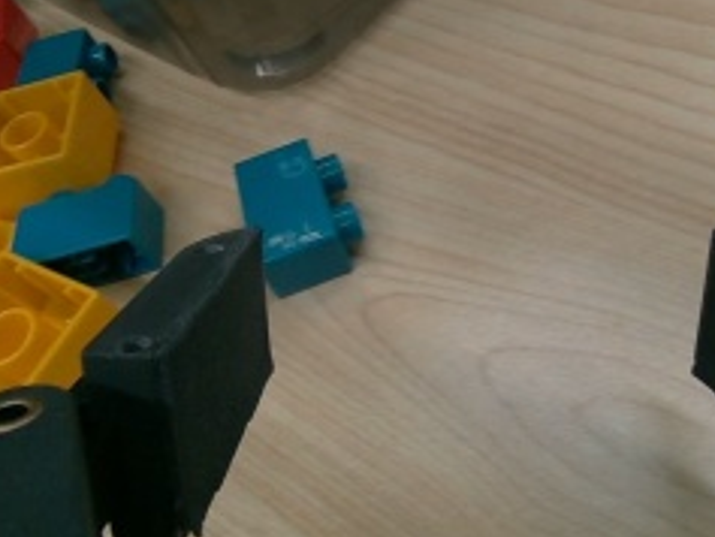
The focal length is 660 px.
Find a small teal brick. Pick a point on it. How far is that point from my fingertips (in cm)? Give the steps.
Where the fingertips would meet: pixel (481, 266), depth ~ 11.2 cm
Small teal brick: pixel (291, 182), depth ~ 15.3 cm
Ahead = object depth - fingertip depth = 15.3 - 11.2 = 4.1 cm
Right of the fingertips ~ -4.1 cm
Down from the fingertips ~ -1.7 cm
Straight-line distance = sqrt(ahead**2 + right**2 + down**2) = sqrt(4.1**2 + (-4.1)**2 + (-1.7)**2) = 6.0 cm
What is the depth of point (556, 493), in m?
0.12
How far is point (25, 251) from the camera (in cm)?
15.5
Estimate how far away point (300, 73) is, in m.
0.18
